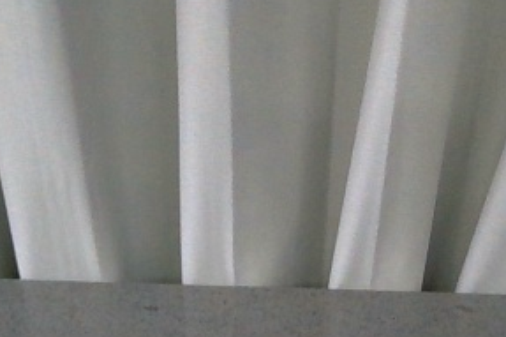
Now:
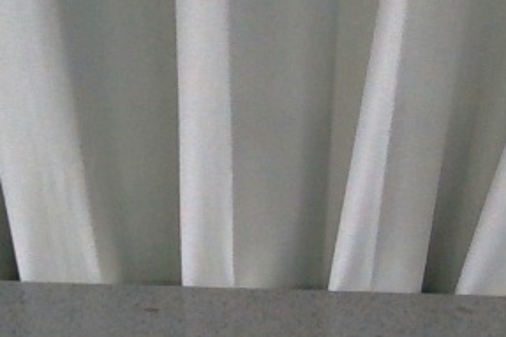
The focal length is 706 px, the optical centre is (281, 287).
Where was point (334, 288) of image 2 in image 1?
[334, 286]
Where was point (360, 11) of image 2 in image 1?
[360, 9]
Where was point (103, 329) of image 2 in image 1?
[103, 327]
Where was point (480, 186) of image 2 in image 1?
[480, 184]
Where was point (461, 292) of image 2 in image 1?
[461, 290]
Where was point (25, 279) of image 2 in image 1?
[24, 277]
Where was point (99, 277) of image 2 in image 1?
[99, 276]
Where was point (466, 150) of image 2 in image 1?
[466, 149]
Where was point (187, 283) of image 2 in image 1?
[187, 281]
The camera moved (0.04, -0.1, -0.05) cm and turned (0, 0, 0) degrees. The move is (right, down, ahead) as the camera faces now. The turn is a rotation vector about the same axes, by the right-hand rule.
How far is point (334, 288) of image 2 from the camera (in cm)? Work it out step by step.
Match in image 1: (334, 286)
Lens distortion: small
Without the rotation = (334, 286) rotated by (0, 0, 0) degrees = (334, 286)
Parallax in y = 286 - 288 = -2 px, too small to triangulate
Depth ~ 65.6 cm
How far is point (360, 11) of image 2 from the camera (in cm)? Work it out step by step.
Match in image 1: (360, 9)
Lens distortion: small
Without the rotation = (360, 9) rotated by (0, 0, 0) degrees = (360, 9)
Parallax in y = 9 - 11 = -2 px, too small to triangulate
Depth ~ 52.8 cm
